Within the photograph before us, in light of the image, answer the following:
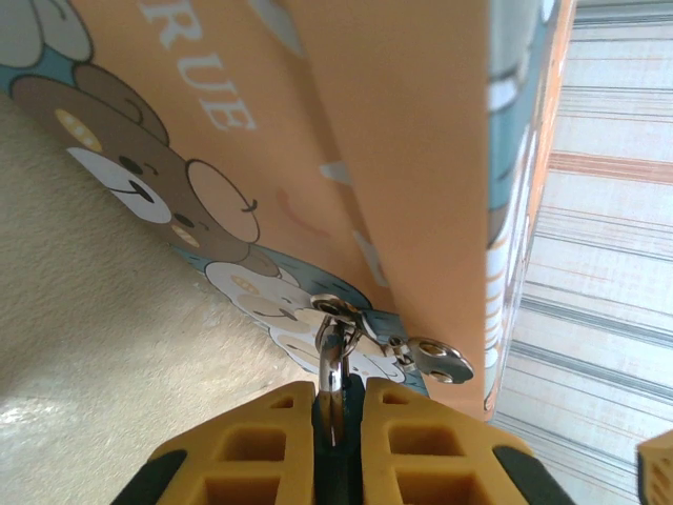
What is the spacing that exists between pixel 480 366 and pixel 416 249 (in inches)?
1.41

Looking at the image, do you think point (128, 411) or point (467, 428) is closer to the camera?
point (467, 428)

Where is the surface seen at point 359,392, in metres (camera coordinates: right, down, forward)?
(0.005, 0.028, 0.081)

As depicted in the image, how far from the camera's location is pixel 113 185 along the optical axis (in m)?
0.077

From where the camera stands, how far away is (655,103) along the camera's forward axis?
58.7cm

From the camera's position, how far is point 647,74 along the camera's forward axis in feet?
1.951

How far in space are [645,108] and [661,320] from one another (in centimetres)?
30.5

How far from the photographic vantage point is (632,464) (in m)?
0.562

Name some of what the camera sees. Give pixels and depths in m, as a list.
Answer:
- padlock (332, 363): 0.077 m

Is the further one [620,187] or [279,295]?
[620,187]

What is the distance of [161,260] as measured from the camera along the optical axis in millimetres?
103

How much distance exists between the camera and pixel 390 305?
0.228 feet

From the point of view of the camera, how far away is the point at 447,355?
7.4 cm

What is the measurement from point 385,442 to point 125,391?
0.235ft

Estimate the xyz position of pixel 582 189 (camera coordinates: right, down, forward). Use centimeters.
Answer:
(38.0, -9.1, 61.9)

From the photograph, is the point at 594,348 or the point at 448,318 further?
the point at 594,348

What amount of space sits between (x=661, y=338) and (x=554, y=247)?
7.15 inches

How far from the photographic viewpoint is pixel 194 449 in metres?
0.064
